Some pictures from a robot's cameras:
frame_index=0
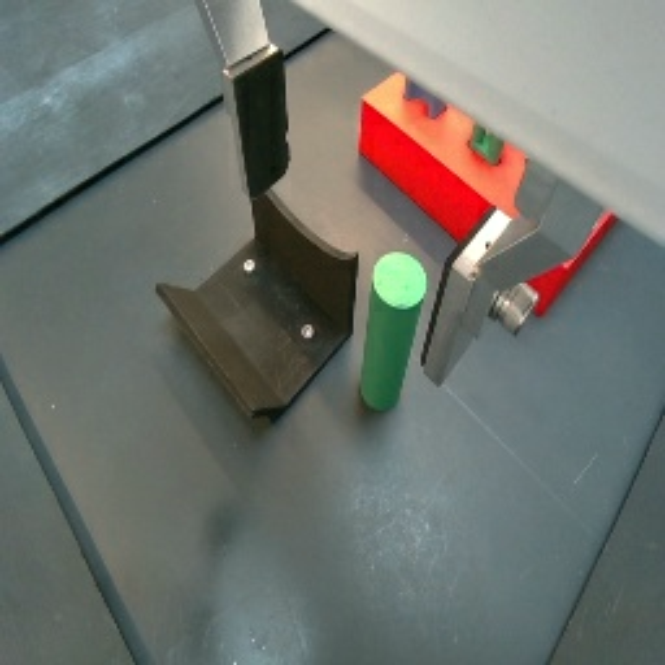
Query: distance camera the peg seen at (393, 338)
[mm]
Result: about 251 millimetres
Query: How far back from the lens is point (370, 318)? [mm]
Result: about 259 millimetres
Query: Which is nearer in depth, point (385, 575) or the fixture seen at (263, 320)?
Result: point (385, 575)
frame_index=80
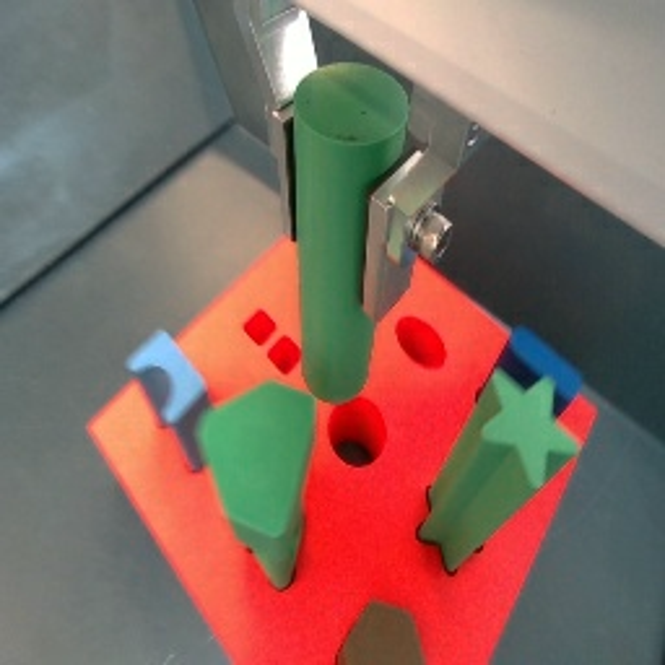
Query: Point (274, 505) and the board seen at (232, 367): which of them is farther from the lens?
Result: the board seen at (232, 367)
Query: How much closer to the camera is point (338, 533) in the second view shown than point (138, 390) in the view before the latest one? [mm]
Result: 97 millimetres
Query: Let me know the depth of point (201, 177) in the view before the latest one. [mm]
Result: about 431 millimetres
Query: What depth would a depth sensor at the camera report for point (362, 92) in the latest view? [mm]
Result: about 117 millimetres
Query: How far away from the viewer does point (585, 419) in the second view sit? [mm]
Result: about 260 millimetres
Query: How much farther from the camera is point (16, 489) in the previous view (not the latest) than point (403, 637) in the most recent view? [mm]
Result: 105 millimetres
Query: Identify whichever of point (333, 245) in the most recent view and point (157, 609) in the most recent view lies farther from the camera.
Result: point (157, 609) in the most recent view
